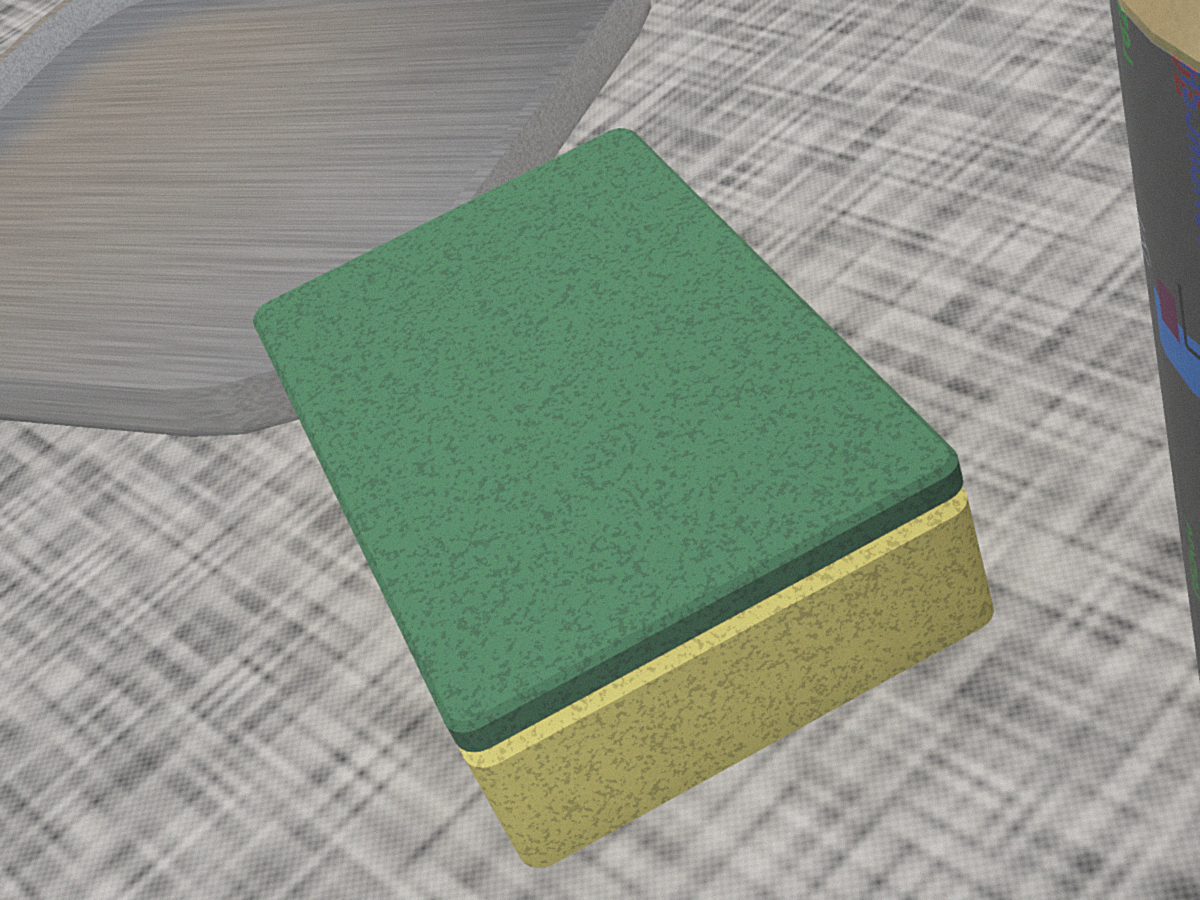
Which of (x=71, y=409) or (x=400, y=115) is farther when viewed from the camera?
(x=400, y=115)

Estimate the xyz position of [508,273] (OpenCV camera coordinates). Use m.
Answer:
(-0.015, -0.028, 0.288)

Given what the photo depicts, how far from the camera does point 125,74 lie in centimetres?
46.2

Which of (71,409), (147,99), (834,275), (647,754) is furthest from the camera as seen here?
(147,99)

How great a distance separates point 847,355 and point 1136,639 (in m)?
0.054

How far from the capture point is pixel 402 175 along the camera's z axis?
1.248 ft

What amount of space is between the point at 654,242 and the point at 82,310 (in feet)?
0.502

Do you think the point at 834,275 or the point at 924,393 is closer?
the point at 924,393

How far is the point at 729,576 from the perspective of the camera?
22.3 cm

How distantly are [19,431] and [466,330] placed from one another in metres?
0.124

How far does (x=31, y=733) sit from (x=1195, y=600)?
0.183m

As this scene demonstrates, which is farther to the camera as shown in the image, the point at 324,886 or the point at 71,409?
the point at 71,409

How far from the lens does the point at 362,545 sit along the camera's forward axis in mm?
250

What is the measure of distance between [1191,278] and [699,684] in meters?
0.090

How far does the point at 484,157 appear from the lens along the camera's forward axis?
37.6cm

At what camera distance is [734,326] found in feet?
0.853

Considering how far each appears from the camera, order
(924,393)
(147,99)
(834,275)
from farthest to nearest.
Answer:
(147,99)
(834,275)
(924,393)

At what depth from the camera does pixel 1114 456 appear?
263mm

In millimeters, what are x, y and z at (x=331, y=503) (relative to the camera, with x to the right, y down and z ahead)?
(-46, 9, 310)

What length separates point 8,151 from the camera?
17.66 inches

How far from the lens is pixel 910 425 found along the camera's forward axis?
23.3 cm

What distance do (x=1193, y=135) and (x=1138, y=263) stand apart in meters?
0.148

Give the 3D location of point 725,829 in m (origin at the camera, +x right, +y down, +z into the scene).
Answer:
(0.016, 0.050, 0.235)
